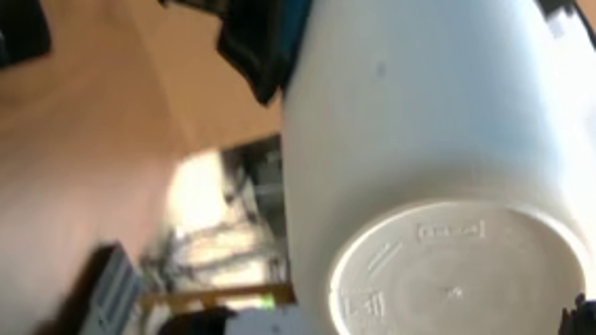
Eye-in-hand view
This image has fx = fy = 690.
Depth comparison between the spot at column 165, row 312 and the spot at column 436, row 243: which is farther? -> The spot at column 165, row 312 is more distant.
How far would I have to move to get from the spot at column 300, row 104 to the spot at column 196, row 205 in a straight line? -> 34.5 inches
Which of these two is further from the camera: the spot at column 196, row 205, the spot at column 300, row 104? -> That would be the spot at column 196, row 205.
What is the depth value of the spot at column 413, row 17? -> About 5.9 inches.
